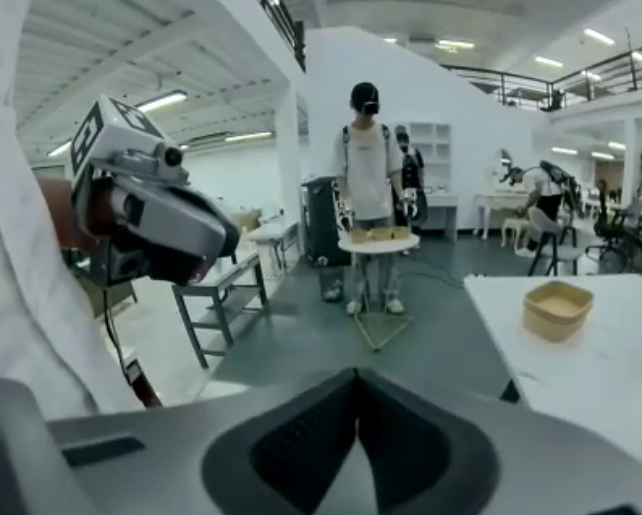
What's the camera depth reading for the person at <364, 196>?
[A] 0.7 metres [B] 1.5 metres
[B]
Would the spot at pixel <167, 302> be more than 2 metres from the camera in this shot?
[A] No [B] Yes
[B]
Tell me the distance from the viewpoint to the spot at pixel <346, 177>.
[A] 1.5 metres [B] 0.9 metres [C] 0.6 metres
[A]
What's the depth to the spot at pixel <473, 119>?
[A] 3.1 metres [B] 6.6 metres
[A]
